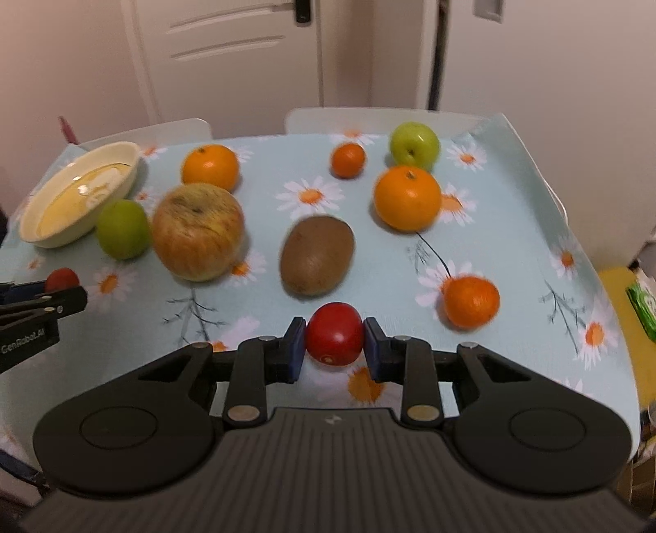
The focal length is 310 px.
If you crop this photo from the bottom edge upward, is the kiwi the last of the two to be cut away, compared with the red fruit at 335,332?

yes

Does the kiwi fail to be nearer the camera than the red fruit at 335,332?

yes

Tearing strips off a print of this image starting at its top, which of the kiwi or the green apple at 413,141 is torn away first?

the green apple

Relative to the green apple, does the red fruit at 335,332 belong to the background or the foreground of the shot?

the foreground

